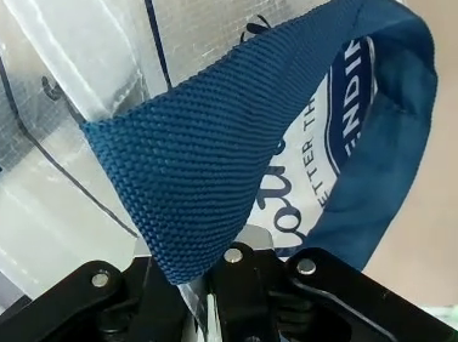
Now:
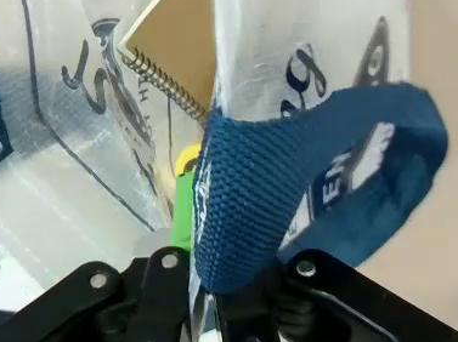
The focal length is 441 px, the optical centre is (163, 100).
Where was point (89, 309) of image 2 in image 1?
on the gripper
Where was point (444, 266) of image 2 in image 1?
out of view
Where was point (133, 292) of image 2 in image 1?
on the gripper
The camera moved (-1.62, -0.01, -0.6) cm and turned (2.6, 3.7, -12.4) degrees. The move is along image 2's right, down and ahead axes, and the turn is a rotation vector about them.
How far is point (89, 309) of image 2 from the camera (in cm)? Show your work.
Match in image 1: it moves with the camera, so can't triangulate
Depth: about 9.1 cm
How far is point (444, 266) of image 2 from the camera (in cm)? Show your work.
Match in image 1: out of view, so can't triangulate
Depth: about 33.2 cm
